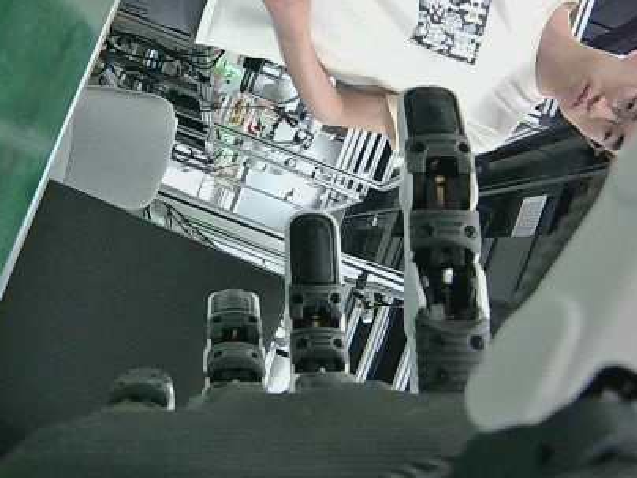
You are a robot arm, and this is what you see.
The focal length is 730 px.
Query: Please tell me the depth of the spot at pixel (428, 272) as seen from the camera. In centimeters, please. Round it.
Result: 18 cm
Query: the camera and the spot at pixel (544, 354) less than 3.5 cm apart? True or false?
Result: False
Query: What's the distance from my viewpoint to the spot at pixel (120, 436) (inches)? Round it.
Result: 3 in
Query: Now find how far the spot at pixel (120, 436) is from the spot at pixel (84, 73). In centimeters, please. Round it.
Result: 21 cm
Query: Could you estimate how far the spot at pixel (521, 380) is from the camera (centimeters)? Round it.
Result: 8 cm
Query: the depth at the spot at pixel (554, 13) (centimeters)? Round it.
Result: 135 cm
